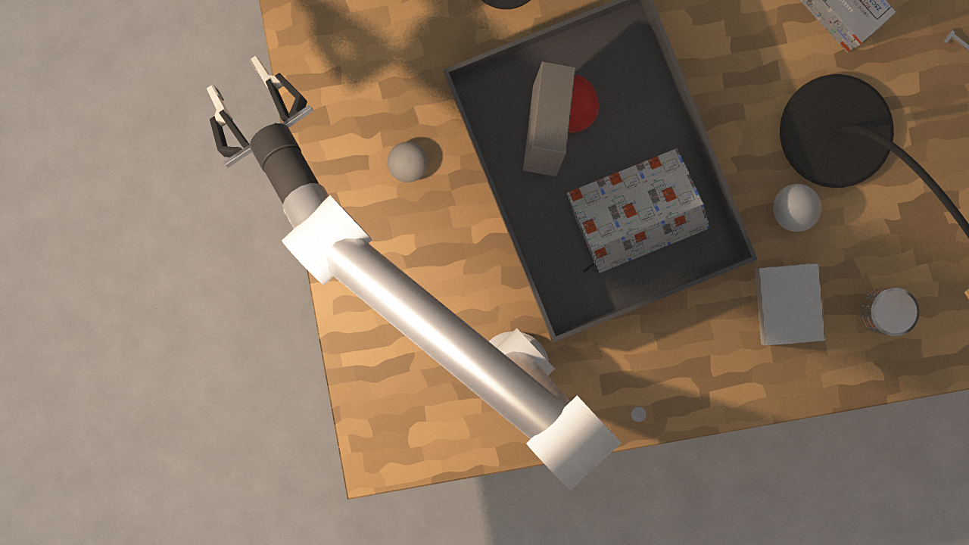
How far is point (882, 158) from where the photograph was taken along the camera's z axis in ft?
13.289

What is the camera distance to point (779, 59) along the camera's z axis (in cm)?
406.9

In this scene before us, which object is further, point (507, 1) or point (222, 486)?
point (222, 486)

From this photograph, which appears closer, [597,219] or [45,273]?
[597,219]

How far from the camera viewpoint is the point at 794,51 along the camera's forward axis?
4.069 metres

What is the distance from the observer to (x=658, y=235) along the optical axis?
13.069ft

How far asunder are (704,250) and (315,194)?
27.00 inches

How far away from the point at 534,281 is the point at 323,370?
707 millimetres

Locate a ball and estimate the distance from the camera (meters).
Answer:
(797,207), 4.002 meters

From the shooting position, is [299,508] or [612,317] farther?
[299,508]

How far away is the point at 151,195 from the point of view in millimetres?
4674

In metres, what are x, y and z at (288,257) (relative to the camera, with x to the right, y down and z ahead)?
(-0.316, -0.024, 4.674)

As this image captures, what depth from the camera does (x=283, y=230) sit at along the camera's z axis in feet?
15.334

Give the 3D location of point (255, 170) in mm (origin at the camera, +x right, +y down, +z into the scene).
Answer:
(-369, -164, 4674)

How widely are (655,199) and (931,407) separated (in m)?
0.907

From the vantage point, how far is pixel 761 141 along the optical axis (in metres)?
4.069

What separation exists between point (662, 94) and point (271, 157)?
2.178 ft

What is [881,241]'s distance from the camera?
160.18 inches
